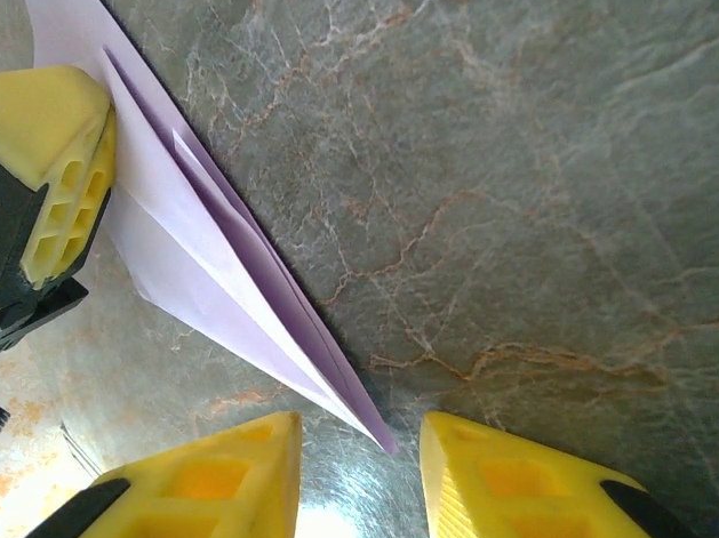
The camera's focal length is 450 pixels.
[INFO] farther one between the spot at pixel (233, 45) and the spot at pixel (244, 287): spot at pixel (244, 287)
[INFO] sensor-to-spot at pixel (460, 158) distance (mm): 67
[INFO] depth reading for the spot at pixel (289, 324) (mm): 112
